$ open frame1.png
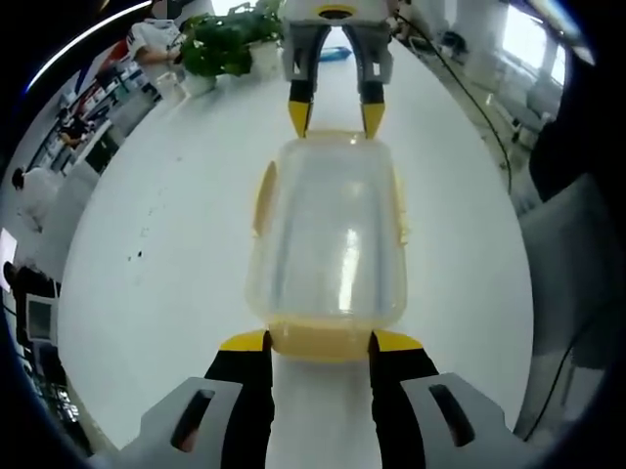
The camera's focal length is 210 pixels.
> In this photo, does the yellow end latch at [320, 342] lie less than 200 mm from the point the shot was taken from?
yes
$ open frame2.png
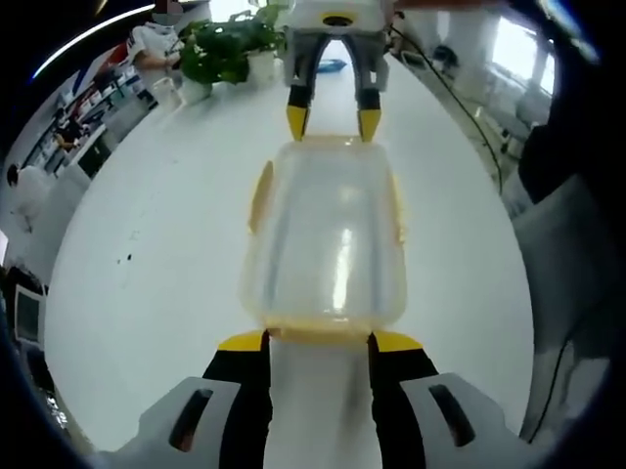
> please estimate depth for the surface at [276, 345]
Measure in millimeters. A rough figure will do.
As far as I can tell, the surface at [276, 345] is 166 mm from the camera.
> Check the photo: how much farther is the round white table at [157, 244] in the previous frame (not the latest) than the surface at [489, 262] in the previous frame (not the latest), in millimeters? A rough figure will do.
Depth-wise, the round white table at [157, 244] in the previous frame (not the latest) exceeds the surface at [489, 262] in the previous frame (not the latest) by 59 mm.
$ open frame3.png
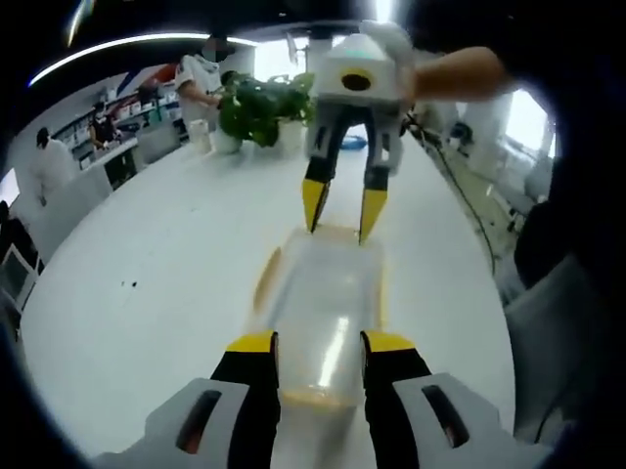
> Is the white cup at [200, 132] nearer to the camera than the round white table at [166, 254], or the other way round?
Of the round white table at [166, 254] and the white cup at [200, 132], the lower depth value goes to the round white table.
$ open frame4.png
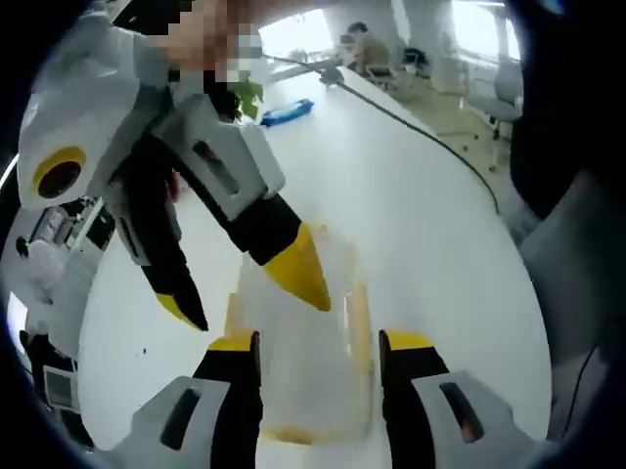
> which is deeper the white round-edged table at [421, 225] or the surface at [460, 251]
In this photo, of the white round-edged table at [421, 225] and the surface at [460, 251], the more distant one is the white round-edged table at [421, 225].
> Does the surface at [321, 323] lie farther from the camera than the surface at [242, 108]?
no
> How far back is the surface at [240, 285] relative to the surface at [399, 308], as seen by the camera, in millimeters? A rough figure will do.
The surface at [240, 285] sits deeper in the scene than the surface at [399, 308], by 64 mm.
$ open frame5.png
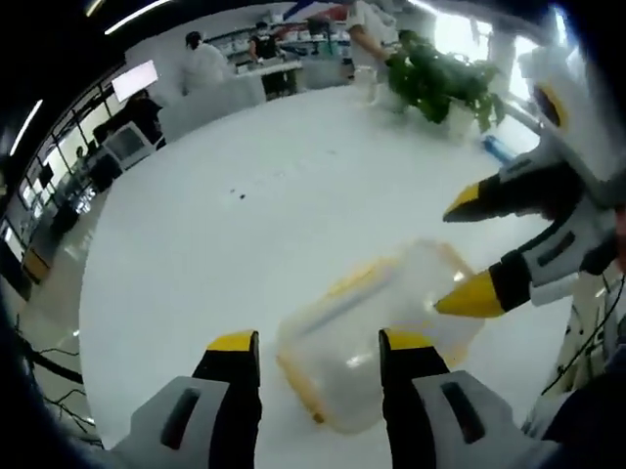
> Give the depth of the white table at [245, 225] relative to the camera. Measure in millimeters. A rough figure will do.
The distance from the camera to the white table at [245, 225] is 305 mm.
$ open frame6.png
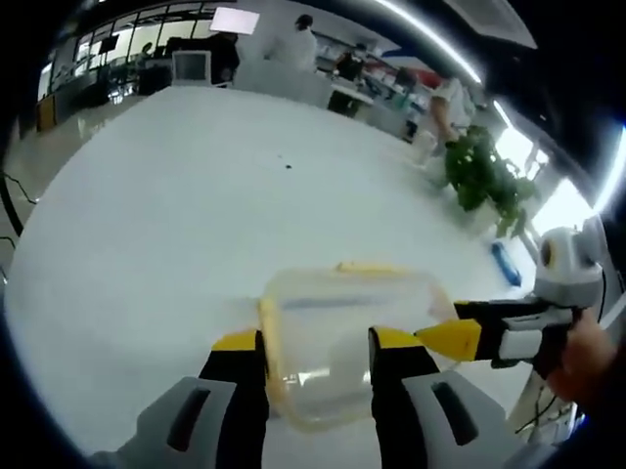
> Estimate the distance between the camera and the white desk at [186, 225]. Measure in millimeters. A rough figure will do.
Measured from the camera, the white desk at [186, 225] is 201 mm away.
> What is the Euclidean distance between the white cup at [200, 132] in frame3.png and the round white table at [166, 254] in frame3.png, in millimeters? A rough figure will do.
distance from the white cup at [200, 132] in frame3.png to the round white table at [166, 254] in frame3.png is roughly 588 mm
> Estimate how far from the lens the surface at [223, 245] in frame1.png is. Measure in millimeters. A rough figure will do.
The camera is separated from the surface at [223, 245] in frame1.png by 232 mm.
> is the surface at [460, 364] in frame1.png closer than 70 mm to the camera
no
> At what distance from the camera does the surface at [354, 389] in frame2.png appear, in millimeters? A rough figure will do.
The camera depth at the surface at [354, 389] in frame2.png is 142 mm.
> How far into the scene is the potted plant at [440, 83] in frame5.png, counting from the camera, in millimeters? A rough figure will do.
The camera is separated from the potted plant at [440, 83] in frame5.png by 339 mm.
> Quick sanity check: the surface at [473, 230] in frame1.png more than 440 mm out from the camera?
no
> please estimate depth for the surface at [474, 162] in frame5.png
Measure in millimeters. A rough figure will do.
As far as I can tell, the surface at [474, 162] in frame5.png is 395 mm from the camera.
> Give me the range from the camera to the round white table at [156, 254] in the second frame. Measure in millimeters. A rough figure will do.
From the lens, the round white table at [156, 254] in the second frame is about 220 mm away.
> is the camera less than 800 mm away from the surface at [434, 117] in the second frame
yes
